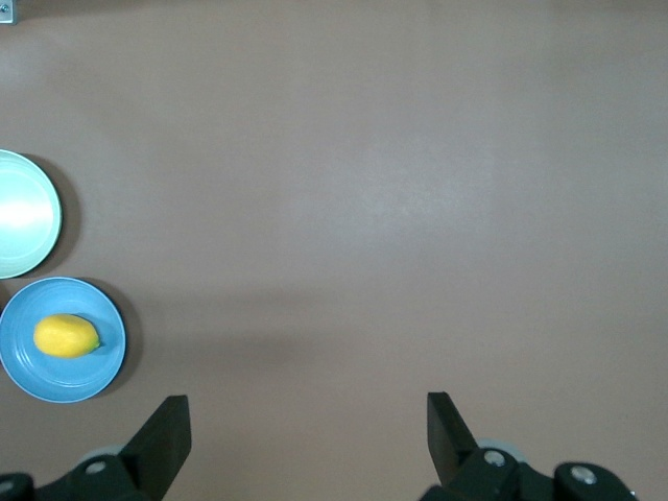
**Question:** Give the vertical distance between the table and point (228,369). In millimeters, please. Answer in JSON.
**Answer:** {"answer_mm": 0}

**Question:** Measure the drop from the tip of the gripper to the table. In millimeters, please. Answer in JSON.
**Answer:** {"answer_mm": 478}

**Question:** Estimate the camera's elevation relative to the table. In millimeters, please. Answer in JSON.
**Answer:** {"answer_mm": 640}

